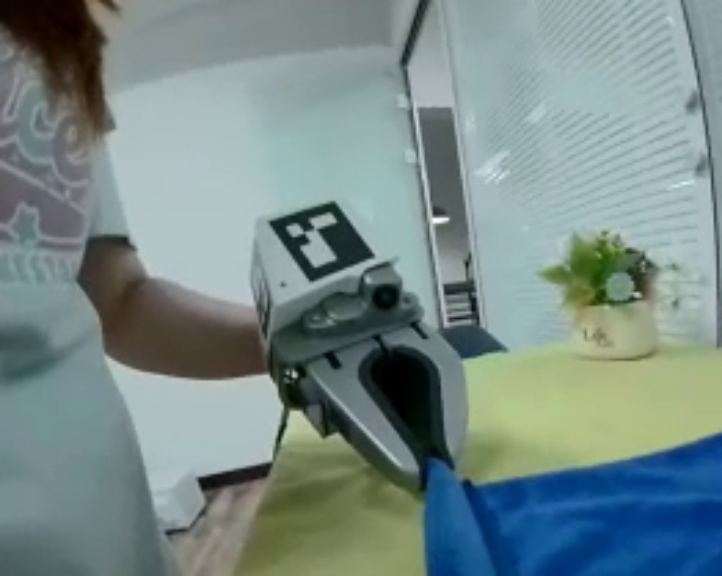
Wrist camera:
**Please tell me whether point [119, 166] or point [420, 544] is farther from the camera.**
point [119, 166]

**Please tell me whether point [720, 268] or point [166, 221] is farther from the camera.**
point [166, 221]

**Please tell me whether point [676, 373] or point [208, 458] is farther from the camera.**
point [208, 458]

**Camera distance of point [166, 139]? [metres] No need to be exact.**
2.5

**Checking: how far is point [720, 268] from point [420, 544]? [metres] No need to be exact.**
0.6

